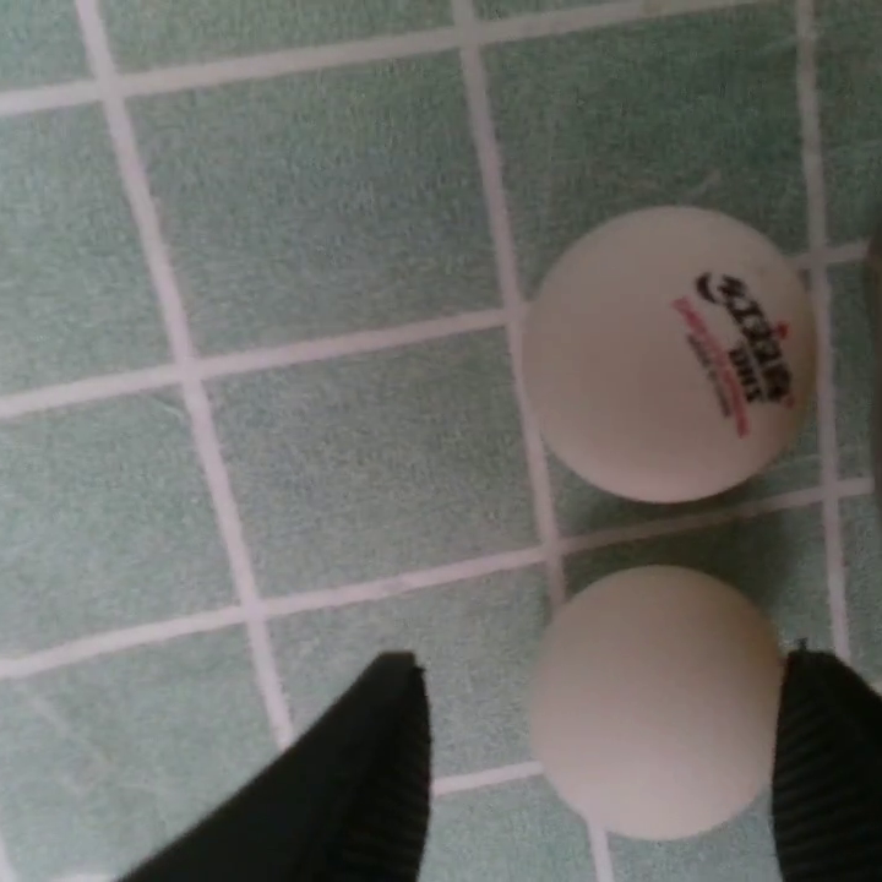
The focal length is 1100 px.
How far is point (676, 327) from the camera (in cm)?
13.1
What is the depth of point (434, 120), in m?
0.153
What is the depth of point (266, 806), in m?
0.084
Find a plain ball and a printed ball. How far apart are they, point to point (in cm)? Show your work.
Plain ball: at (654, 700), depth: about 14.9 cm
Printed ball: at (670, 354), depth: about 13.1 cm
Gap across the image: about 4.5 cm
Depth gap = 14.9 - 13.1 = 1.8 cm
Total distance = sqrt(gap across the image^2 + depth gap^2) = sqrt(4.5^2 + 1.8^2) = 4.8 cm
